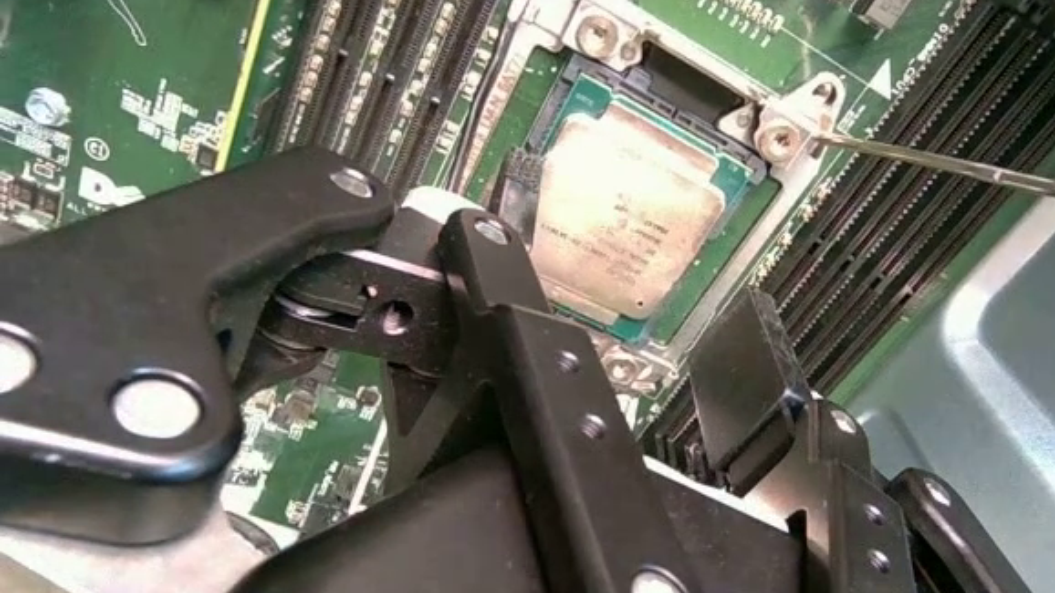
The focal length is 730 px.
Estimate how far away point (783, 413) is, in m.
0.126
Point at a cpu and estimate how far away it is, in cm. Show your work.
Pixel: (630, 207)
Edges: (560, 300), (669, 121)
Size in pixels = √((669 - 560)² + (300 - 121)²) = 210 px
True size ≈ 5.0 cm
Depth = focal length · true size / size in pixels = 730 · 5.0 / 210 = 17.4 cm
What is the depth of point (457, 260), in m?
0.109
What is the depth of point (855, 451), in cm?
12.3
